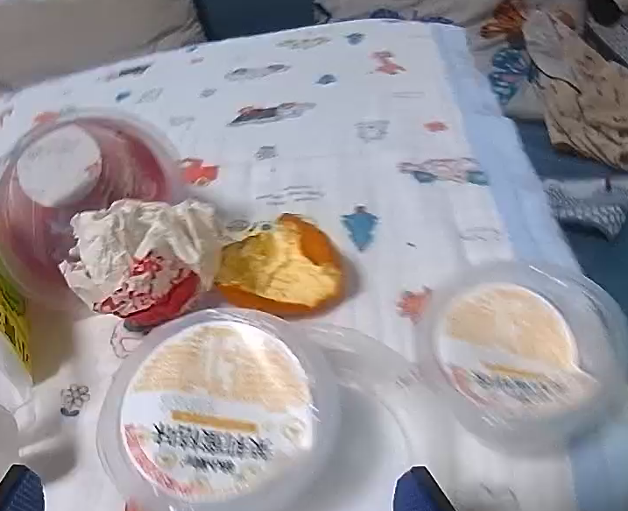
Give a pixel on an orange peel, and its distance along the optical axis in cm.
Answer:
(285, 274), 21.6 cm

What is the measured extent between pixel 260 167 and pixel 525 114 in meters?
0.772

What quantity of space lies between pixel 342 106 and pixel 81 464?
280mm

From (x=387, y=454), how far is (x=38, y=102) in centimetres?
48.4

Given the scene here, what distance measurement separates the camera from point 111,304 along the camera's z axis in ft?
0.631

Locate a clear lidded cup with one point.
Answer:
(219, 415)

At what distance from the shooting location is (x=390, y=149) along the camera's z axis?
31.2 cm

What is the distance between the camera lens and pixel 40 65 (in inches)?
40.62

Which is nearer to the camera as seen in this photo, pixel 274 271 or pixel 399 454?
pixel 399 454

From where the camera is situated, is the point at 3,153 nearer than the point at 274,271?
No

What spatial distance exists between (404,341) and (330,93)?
235 millimetres

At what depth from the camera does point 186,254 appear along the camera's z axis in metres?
0.195

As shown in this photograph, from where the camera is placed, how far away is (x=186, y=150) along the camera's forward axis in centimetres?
34.1

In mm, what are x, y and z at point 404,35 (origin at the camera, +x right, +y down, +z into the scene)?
(88, -202, 465)

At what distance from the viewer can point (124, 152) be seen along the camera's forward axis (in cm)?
23.2

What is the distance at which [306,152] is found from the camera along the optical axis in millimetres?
317

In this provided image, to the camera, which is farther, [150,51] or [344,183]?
[150,51]

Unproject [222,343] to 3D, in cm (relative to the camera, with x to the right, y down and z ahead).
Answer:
(-2.7, 2.6, 15.9)

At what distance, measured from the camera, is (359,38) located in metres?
0.474
